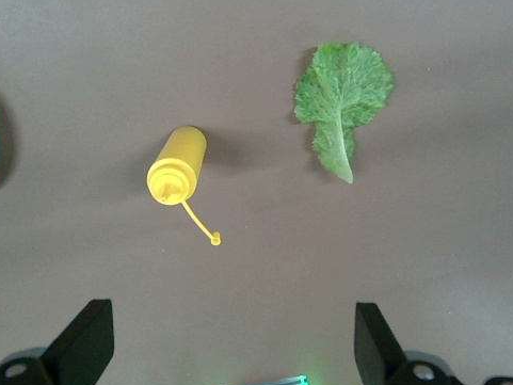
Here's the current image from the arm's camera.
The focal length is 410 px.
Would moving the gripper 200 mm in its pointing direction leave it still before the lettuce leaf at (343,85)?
Yes.
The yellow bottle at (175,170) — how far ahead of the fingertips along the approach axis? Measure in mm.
Something like 228 mm.
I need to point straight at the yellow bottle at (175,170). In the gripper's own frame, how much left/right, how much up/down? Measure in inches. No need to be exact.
Move 3 in left and 1 in up.
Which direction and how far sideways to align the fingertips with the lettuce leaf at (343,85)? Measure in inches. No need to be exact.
Just about 4 in right.
